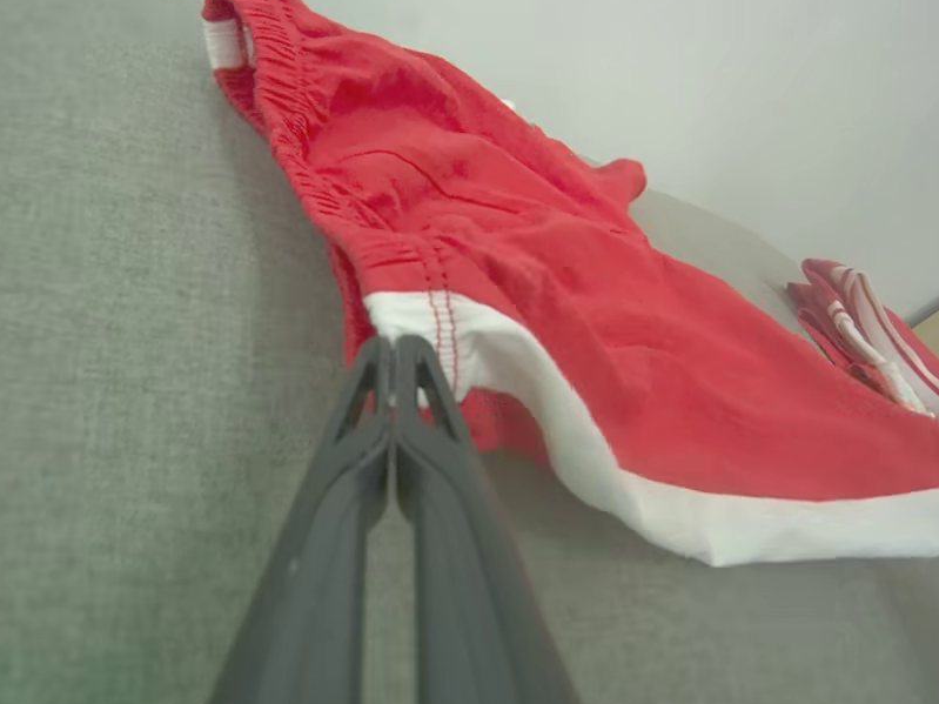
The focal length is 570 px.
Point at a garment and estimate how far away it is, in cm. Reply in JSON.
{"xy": [622, 368], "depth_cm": 20.4}
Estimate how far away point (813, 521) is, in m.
0.21
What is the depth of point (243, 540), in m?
0.12
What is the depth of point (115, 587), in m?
0.11
